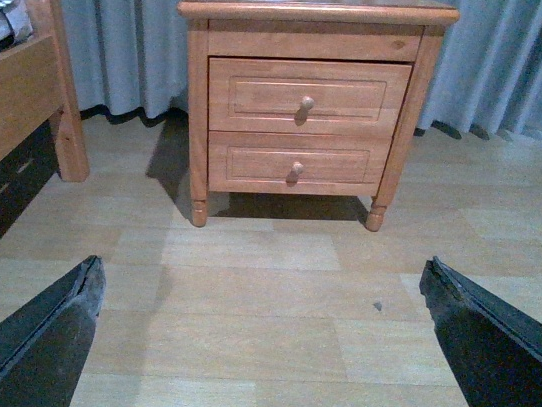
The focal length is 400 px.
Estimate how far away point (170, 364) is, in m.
0.620
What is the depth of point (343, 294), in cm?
75.6
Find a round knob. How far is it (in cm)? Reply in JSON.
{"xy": [307, 104], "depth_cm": 75.0}
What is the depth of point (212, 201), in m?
1.017
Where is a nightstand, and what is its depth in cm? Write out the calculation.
Pixel: (309, 76)
Endpoints: (189, 103), (420, 109)
Apparent size = √((420 - 189)² + (109 - 103)²) = 231 px
Physical size ≈ 43.6 cm
Distance from the camera = focal length · physical size / apparent size = 400 · 43.6 / 231 = 75.5 cm
